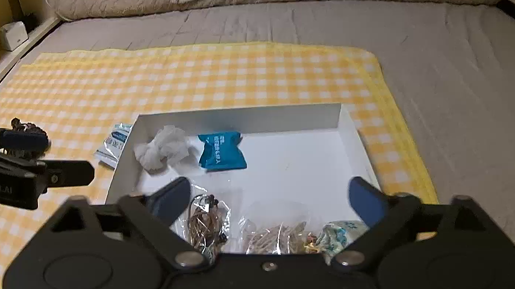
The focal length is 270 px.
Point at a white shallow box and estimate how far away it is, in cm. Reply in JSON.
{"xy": [237, 118], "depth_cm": 40.6}
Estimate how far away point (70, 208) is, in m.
0.068
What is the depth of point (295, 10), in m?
0.816
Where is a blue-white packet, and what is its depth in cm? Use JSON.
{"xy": [113, 144], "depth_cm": 38.0}
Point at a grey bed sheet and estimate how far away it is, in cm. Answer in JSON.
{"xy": [450, 78], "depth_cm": 53.3}
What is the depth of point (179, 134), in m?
0.371
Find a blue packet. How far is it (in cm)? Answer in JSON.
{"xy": [222, 151], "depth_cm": 37.4}
